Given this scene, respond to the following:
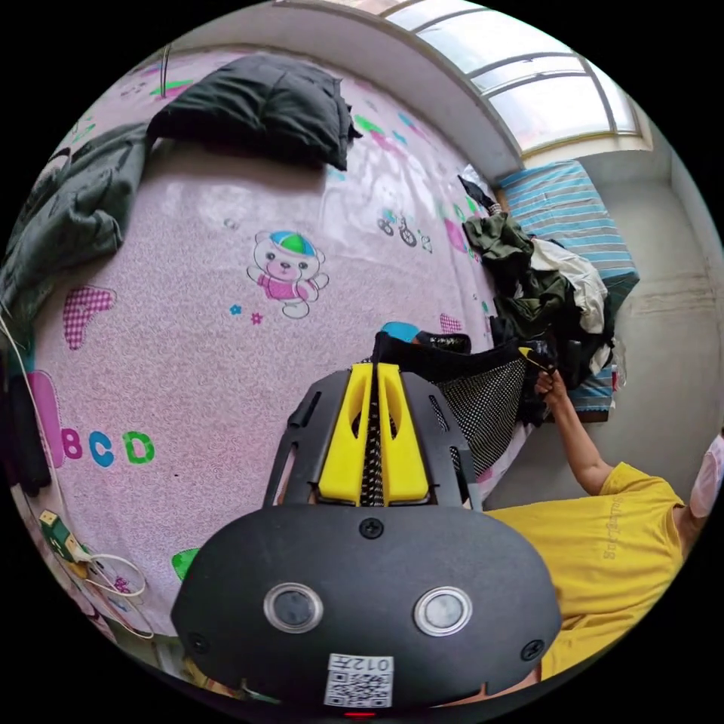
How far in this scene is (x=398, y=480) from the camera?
6.5cm

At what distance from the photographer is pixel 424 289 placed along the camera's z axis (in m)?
0.51

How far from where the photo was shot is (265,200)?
0.28 meters

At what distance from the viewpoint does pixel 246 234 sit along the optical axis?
0.869 feet

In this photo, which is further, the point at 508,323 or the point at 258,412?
the point at 508,323

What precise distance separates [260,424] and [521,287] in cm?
121.4

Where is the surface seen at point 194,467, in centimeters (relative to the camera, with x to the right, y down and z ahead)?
(-22.8, 13.1, 20.7)

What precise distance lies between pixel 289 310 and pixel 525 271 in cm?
110.1

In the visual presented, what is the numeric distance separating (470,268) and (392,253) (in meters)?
0.44

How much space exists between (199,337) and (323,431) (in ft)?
0.85

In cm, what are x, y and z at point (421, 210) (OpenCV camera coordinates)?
(17.7, -50.9, 55.9)

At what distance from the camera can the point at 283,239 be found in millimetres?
301

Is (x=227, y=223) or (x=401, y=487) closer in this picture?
(x=401, y=487)

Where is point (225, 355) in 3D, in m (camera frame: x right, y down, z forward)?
(-0.189, -0.017, 0.247)

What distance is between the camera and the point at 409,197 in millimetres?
530

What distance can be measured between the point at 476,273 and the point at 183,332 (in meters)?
0.93

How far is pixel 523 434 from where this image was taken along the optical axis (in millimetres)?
1037

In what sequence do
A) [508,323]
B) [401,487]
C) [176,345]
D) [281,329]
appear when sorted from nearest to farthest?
[401,487] → [176,345] → [281,329] → [508,323]

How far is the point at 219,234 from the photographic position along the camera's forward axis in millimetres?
238

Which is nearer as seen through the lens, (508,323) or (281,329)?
(281,329)

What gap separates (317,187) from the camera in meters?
0.34

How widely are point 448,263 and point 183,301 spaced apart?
690 millimetres

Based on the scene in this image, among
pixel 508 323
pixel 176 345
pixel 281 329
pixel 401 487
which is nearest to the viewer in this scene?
pixel 401 487
